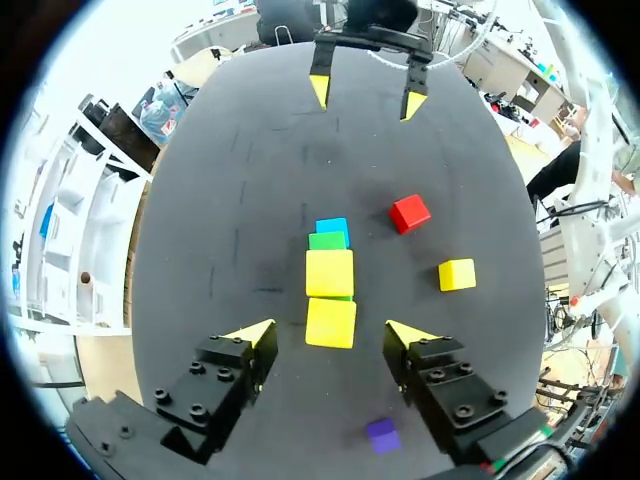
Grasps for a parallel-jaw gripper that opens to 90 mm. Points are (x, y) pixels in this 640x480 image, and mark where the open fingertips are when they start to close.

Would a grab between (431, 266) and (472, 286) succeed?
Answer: Yes

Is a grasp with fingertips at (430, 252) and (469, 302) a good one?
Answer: Yes

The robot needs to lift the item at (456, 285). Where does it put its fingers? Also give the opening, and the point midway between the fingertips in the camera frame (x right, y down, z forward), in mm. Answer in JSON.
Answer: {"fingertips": [[446, 246], [455, 306]], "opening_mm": 71, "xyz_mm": [139, 36, 210]}

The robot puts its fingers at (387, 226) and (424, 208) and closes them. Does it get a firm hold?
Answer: Yes

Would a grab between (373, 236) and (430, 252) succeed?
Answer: No

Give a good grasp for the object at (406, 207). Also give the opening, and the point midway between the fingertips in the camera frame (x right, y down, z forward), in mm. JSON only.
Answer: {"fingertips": [[376, 215], [432, 229]], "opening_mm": 69, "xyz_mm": [87, -26, 229]}

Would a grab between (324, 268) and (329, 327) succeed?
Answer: No

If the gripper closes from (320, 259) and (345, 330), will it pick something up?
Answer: No

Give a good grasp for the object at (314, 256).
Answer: [[299, 298], [366, 297]]

